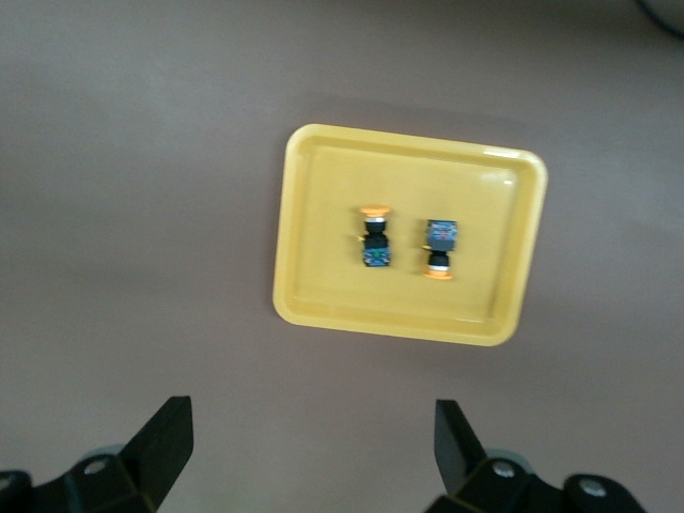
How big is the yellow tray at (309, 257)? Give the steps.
Real size ≈ 33.9 cm
Opposite edges: (278, 220), (532, 252)
Apparent size = √((532 - 278)² + (252 - 220)²) = 256 px
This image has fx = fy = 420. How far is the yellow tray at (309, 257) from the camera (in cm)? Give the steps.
Distance = focal length · real size / apparent size = 420 · 33.9 / 256 = 55.6 cm
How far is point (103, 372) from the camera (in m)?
0.605
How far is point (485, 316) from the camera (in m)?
0.591
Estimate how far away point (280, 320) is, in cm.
59.0
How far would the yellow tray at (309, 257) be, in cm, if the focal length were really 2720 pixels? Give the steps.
Distance = focal length · real size / apparent size = 2720 · 33.9 / 256 = 360.2 cm
